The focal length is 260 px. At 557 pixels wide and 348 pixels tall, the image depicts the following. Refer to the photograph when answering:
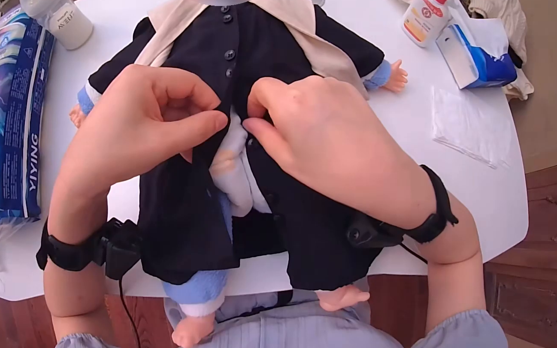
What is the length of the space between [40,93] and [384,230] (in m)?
0.489

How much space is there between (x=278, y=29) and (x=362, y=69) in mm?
115

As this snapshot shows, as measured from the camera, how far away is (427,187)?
18.2 cm

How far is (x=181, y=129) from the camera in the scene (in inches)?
6.08

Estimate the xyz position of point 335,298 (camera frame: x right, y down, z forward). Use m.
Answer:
(0.068, 0.136, 0.264)

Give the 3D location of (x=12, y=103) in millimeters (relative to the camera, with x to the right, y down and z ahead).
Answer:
(-350, -97, 203)

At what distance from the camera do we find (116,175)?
0.136 metres

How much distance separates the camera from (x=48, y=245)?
0.461ft

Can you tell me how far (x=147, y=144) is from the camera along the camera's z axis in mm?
138

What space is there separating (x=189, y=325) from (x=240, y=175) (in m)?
0.165

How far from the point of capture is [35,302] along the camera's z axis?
0.236m

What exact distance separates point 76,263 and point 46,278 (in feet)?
0.264

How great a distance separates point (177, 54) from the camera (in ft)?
0.741

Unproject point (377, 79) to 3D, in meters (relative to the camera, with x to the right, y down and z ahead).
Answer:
(0.129, -0.117, 0.300)

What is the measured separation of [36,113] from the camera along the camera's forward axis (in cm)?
25.8

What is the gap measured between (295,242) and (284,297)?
17.9 cm

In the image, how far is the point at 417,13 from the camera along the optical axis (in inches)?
12.07

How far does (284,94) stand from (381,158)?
0.071 metres
